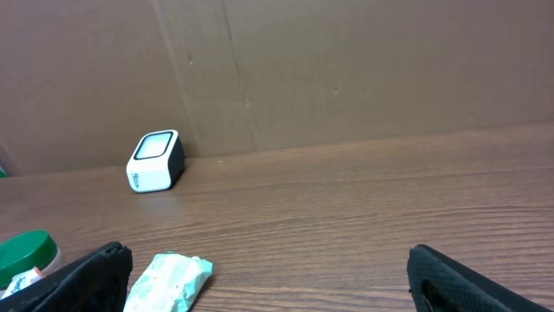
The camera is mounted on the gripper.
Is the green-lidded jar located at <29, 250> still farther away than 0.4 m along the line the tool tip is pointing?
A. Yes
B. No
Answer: B
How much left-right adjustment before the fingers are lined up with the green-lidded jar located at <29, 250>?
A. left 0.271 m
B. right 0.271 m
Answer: A
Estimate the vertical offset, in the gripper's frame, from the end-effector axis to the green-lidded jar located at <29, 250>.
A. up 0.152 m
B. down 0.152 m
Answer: B
